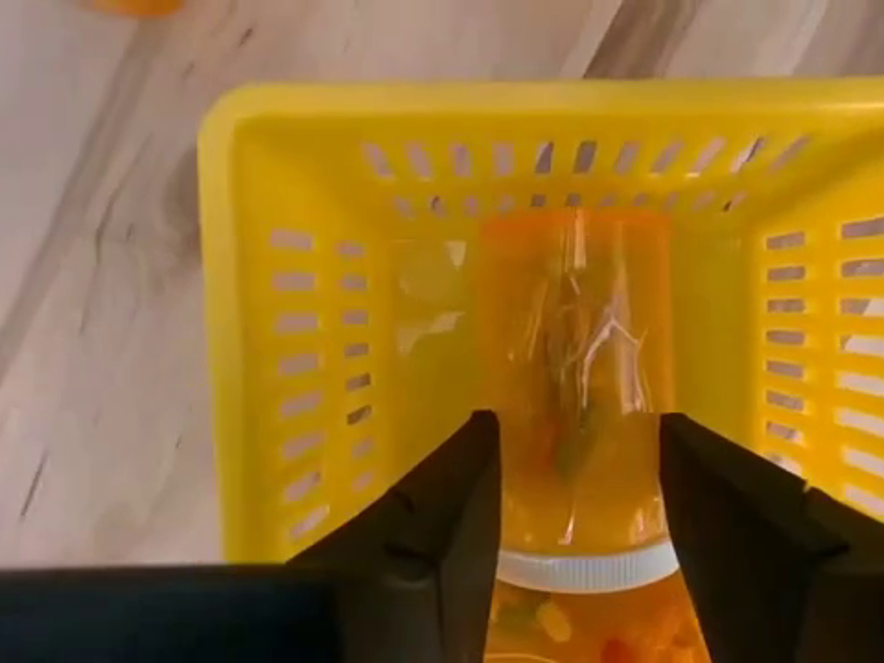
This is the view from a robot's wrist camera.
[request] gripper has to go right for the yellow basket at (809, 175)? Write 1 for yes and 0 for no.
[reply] 1
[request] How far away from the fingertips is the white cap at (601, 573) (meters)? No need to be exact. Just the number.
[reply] 0.03
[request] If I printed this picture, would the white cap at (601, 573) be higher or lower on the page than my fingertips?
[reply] lower
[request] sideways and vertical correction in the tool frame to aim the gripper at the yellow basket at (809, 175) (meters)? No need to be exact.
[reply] 0.04 right, then 0.04 up
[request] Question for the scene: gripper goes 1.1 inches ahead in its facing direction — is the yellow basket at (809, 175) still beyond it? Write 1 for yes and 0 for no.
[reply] 0
